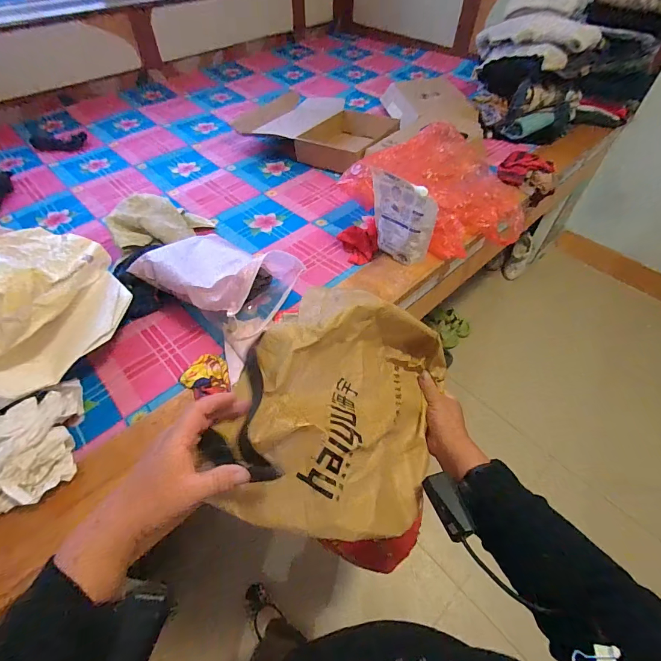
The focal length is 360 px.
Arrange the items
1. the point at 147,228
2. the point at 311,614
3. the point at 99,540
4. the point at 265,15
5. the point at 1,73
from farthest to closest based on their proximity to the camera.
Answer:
the point at 265,15 > the point at 1,73 > the point at 311,614 > the point at 147,228 > the point at 99,540

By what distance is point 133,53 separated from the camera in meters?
1.708

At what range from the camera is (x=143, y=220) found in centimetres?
92.6

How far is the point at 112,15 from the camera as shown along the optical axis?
5.253 ft

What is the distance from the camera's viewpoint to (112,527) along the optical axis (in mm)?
274

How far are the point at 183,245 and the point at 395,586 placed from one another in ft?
3.872

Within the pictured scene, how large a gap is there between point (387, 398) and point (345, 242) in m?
0.618

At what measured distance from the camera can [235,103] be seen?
5.490 ft

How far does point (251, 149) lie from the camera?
1.386 meters

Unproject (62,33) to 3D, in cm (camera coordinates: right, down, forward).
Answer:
(-118.0, -130.7, 158.7)

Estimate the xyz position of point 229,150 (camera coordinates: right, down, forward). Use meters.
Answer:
(-0.389, -0.689, 1.383)

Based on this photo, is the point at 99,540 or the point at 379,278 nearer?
the point at 99,540

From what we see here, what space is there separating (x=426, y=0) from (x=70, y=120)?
1.853 m

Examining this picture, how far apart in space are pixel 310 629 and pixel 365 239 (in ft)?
3.816

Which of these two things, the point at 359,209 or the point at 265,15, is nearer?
the point at 359,209

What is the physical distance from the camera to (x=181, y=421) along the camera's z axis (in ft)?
1.057

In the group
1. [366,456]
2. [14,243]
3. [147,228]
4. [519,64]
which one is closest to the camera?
[366,456]

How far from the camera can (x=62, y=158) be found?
1364 mm

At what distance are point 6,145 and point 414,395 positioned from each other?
185.4 cm

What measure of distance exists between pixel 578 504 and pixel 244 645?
4.576ft

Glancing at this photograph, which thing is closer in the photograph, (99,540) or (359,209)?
(99,540)

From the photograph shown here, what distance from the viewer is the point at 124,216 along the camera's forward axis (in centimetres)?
91.4

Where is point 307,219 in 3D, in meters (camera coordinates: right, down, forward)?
(-0.071, -0.348, 1.129)
